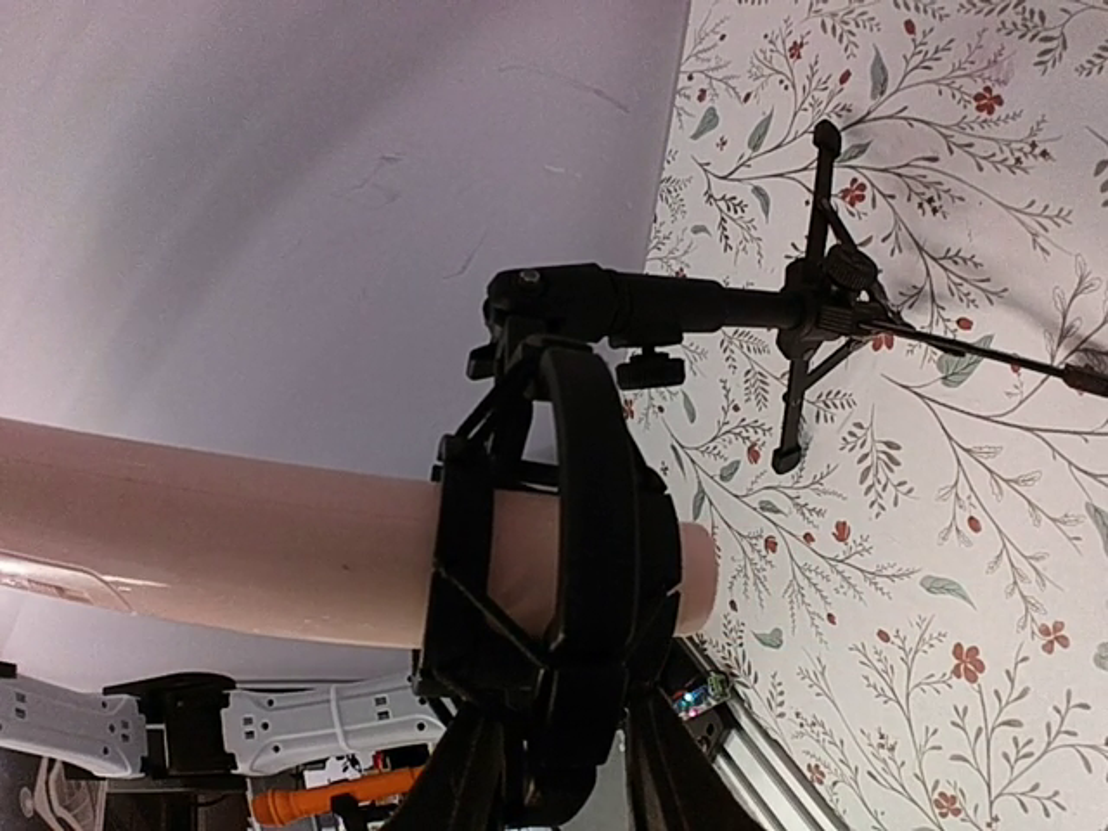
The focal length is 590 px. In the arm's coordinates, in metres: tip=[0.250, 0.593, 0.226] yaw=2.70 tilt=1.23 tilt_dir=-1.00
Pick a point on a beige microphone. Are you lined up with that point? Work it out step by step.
Beige microphone: at (236, 544)
Spot straight below the gripper: (1052, 549)
Offset right in the image ≈ -0.022 m
Offset up in the image ≈ 0.030 m
Image right, in the arm's axes = (cos(yaw), sin(yaw)) = (cos(2.70), sin(2.70)) = (-0.904, 0.427)
Image up, in the arm's axes = (-sin(yaw), cos(yaw)) = (-0.427, -0.904)
Move = offset right × image right + offset up × image up = -0.022 × (-0.904, 0.427) + 0.030 × (-0.427, -0.904) = (0.007, -0.037) m
Goal = tip + move = (0.250, 0.593) + (0.007, -0.037) = (0.257, 0.556) m
Distance to move = √(0.007² + (-0.037)²) = 0.038 m
Lined up (within 0.02 m)? 0.038 ≥ 0.02, so no
